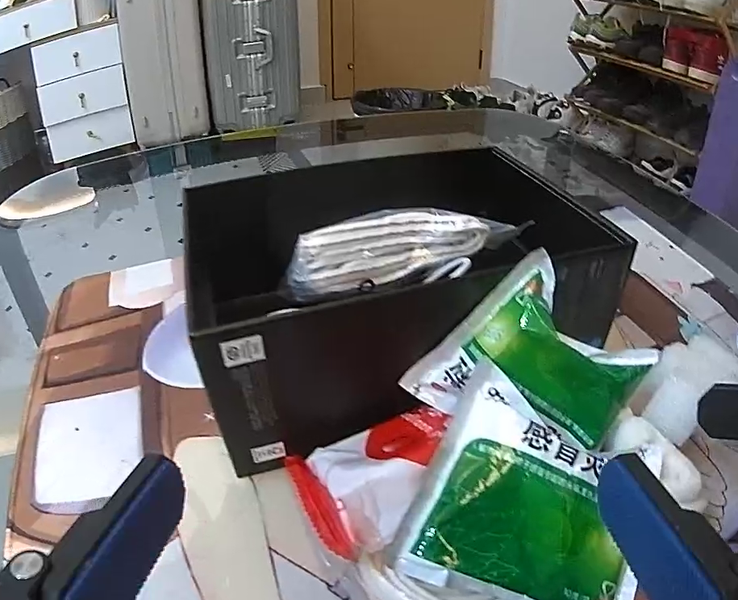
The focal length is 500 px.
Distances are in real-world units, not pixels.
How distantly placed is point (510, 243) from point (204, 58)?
1.708m

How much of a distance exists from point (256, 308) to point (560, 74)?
2.154 m

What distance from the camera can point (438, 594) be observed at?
4.73 inches

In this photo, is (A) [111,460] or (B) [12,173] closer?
(A) [111,460]

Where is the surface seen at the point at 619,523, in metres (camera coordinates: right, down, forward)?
(0.053, 0.048, 0.089)

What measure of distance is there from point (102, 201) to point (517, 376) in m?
0.418

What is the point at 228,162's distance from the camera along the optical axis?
48.3cm

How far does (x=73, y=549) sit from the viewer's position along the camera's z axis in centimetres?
6.5

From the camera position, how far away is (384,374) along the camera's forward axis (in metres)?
0.169

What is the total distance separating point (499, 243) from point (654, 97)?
1575mm

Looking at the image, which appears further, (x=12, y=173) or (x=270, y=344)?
(x=12, y=173)

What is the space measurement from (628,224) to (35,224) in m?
0.527

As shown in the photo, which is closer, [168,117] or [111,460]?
[111,460]

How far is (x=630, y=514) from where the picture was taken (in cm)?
8.5

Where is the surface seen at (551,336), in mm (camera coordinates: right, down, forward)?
(60, 12, 155)

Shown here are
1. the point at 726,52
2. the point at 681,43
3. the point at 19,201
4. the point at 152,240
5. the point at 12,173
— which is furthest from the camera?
the point at 12,173

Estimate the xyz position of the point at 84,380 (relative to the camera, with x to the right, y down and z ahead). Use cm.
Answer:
(-14.3, 3.9, 21.6)

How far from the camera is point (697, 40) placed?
1.044 metres

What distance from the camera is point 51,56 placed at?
1.325 meters

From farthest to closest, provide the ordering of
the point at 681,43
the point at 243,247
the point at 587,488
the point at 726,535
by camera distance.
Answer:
the point at 681,43 → the point at 243,247 → the point at 726,535 → the point at 587,488

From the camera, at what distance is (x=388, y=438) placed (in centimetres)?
16.3

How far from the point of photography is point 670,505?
0.076 meters

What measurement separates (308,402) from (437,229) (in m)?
0.106
